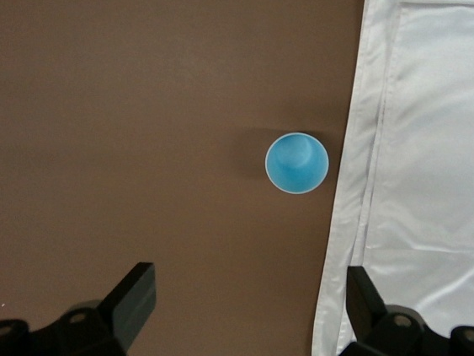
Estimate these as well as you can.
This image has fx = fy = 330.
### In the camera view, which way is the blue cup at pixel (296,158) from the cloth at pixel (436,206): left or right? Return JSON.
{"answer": "left"}

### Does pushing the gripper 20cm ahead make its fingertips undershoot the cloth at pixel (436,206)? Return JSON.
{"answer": true}

